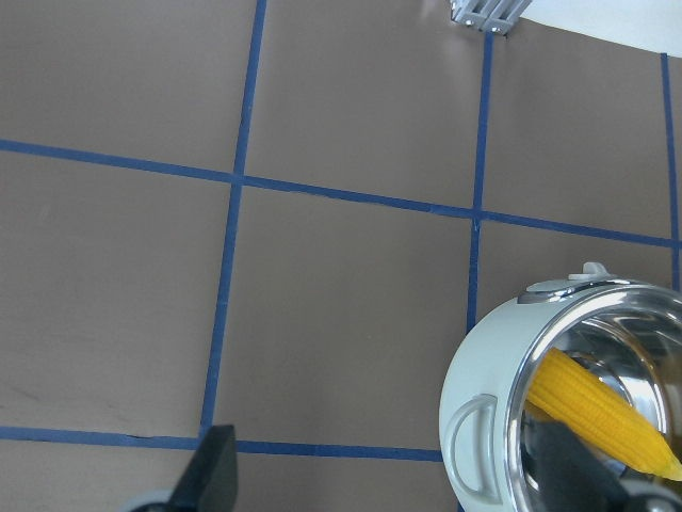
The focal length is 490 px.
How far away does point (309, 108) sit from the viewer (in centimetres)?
48.9

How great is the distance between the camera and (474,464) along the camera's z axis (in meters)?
0.360

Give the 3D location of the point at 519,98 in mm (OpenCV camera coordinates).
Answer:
(191, -171, 540)

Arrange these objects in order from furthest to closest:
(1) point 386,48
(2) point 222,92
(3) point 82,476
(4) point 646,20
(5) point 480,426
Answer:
(4) point 646,20
(1) point 386,48
(2) point 222,92
(3) point 82,476
(5) point 480,426

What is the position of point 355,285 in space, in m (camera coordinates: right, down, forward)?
(0.009, 0.029, 0.469)

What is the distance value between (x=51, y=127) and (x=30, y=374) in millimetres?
215

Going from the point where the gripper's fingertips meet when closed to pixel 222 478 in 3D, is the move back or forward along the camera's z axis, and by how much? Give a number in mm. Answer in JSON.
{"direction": "back", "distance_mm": 30}

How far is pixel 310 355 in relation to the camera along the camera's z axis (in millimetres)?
450

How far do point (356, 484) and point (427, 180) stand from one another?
11.69 inches

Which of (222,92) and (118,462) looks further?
(222,92)

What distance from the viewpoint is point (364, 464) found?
0.444 metres

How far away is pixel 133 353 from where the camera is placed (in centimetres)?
42.1

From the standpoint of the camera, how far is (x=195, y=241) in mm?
446

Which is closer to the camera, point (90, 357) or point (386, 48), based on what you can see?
point (90, 357)

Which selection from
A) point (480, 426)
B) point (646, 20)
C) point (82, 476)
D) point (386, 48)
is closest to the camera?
point (480, 426)

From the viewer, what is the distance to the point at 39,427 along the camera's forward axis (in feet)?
1.305

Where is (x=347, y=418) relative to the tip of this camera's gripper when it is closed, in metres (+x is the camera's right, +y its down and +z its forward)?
(-0.010, 0.090, 0.287)

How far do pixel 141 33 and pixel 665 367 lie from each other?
0.575m

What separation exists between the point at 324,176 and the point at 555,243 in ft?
0.833

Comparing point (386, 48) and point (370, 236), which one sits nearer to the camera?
point (370, 236)

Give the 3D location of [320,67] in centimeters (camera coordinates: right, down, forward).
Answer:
(-2.6, -19.0, 49.9)

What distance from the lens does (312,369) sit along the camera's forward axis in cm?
44.9

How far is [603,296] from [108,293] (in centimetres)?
40.3

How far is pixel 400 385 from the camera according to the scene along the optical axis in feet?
1.516

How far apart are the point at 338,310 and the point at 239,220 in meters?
0.125

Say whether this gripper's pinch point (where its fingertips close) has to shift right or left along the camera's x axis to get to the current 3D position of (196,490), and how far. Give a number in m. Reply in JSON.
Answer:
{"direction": "left", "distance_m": 0.046}

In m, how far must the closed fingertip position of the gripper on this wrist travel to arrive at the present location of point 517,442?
0.218
